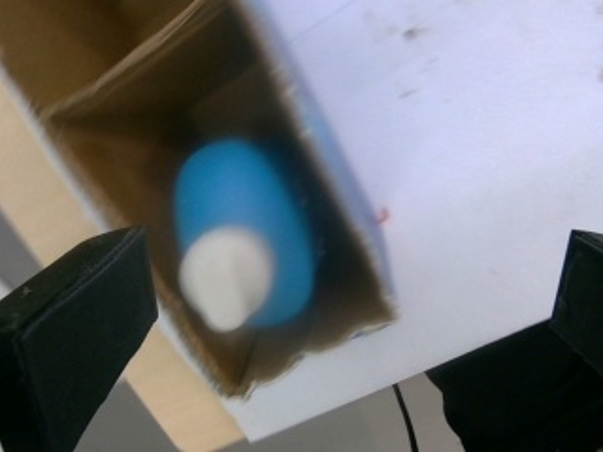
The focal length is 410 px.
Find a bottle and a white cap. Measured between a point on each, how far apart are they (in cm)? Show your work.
Bottle: pixel (247, 243), depth ≈ 14.4 cm
White cap: pixel (228, 260), depth ≈ 14.0 cm
Difference across the image ≈ 0.8 cm
Depth difference = 14.4 - 14.0 = 0.4 cm
Total distance = √(difference across the image² + depth difference²) = √(0.8² + 0.4²) = 0.9 cm
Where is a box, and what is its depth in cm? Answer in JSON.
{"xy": [147, 78], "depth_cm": 18.5}
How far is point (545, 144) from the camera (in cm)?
30.8
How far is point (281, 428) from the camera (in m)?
0.39
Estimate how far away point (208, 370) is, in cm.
18.8
